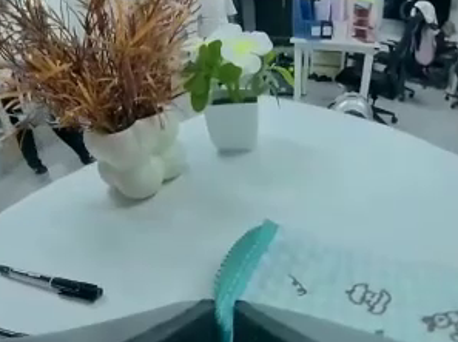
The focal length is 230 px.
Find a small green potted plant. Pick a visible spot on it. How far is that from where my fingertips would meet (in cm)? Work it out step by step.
Where the fingertips would meet: at (209, 299), depth ≈ 10.7 cm
Small green potted plant: at (232, 71), depth ≈ 21.1 cm
Ahead = object depth − fingertip depth = 21.1 − 10.7 = 10.4 cm
Right of the fingertips ≈ 1.5 cm
Down from the fingertips ≈ -16.8 cm
Straight-line distance = √(ahead² + right² + down²) = √(10.4² + 1.5² + (-16.8)²) = 19.8 cm
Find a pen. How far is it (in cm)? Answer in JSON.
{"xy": [63, 287], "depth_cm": 15.9}
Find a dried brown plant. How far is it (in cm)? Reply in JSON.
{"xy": [125, 65], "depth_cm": 16.3}
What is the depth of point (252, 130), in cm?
27.1
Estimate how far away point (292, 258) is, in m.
0.17
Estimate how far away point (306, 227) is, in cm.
19.5
